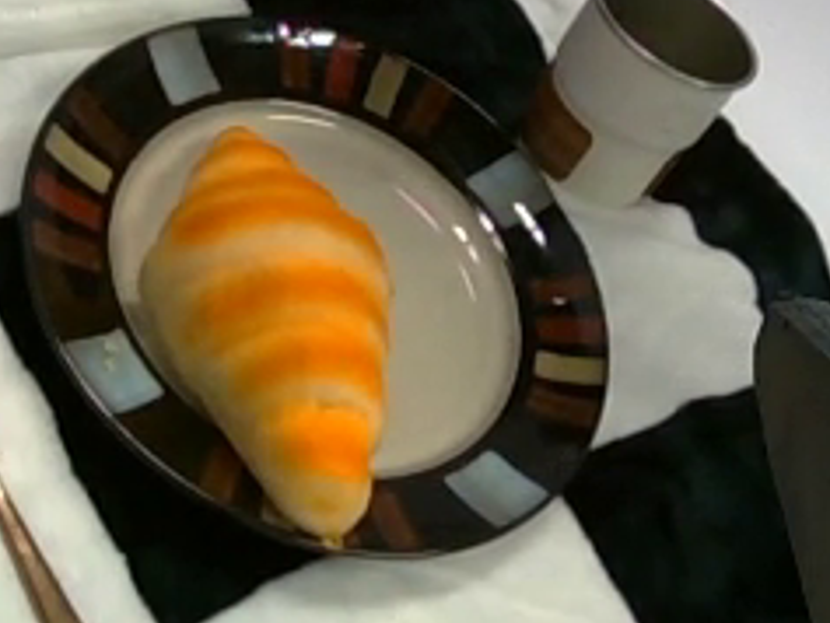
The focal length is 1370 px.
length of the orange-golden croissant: 10.5 centimetres
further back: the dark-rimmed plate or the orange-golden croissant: the dark-rimmed plate
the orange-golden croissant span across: 7.5 centimetres
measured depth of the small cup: 53.6 centimetres
